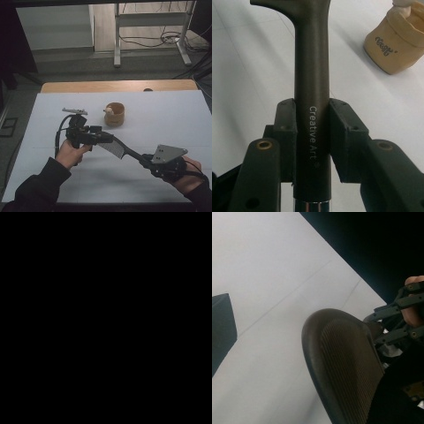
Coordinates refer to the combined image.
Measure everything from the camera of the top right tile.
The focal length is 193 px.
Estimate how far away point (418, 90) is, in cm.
29.3
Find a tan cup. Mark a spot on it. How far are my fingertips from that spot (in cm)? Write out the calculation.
Where the fingertips would meet: pixel (309, 116), depth: about 11.2 cm
Tan cup: pixel (407, 37), depth: about 24.5 cm
Ahead = object depth - fingertip depth = 24.5 - 11.2 = 13.3 cm
Right of the fingertips: about 13.8 cm
Down from the fingertips: about -9.4 cm
Straight-line distance = sqrt(ahead^2 + right^2 + down^2) = sqrt(13.3^2 + 13.8^2 + (-9.4)^2) = 21.3 cm
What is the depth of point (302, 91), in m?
0.09
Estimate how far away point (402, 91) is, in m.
0.29
